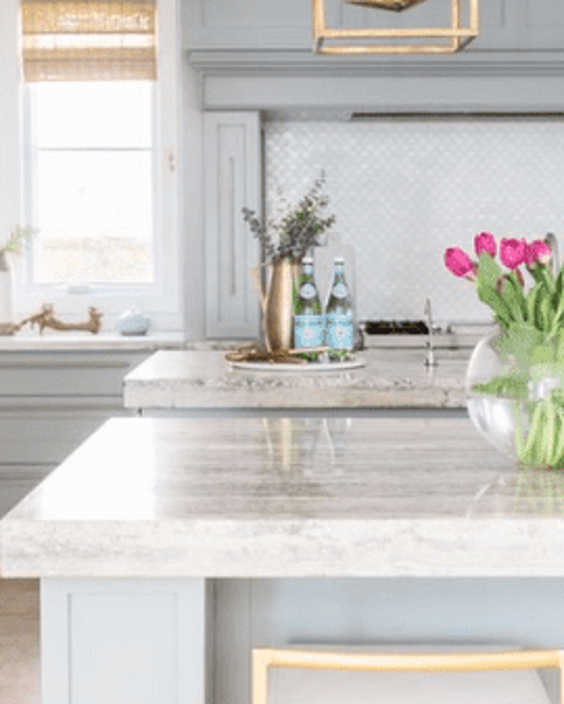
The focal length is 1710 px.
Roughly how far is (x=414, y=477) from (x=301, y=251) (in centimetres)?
245

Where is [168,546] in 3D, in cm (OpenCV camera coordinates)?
(-14, 24, 214)

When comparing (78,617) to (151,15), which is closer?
(78,617)

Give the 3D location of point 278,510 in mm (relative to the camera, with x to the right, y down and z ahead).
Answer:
(-4, 207, 2215)

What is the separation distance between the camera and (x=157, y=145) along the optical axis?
7.37 m

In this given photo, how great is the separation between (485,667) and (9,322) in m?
5.25

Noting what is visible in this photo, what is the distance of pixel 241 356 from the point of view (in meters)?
4.82

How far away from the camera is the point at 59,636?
2.25 m

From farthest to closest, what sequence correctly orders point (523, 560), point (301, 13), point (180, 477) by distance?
point (301, 13)
point (180, 477)
point (523, 560)

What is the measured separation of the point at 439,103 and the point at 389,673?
14.8 ft

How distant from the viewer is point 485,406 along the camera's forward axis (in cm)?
261

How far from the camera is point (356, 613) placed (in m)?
2.53

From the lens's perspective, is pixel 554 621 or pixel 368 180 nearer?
pixel 554 621

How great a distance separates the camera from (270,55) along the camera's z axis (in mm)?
6492

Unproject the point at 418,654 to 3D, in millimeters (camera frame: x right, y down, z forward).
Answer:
(167, 370, 2069)

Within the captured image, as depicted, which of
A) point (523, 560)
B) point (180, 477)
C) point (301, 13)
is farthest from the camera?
point (301, 13)

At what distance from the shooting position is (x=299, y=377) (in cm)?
453

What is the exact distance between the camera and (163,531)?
2138mm

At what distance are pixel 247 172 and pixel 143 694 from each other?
4519 millimetres

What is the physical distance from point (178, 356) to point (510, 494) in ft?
9.98

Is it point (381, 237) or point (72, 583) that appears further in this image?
point (381, 237)

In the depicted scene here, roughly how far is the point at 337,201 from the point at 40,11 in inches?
58.5

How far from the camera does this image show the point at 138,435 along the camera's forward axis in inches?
120
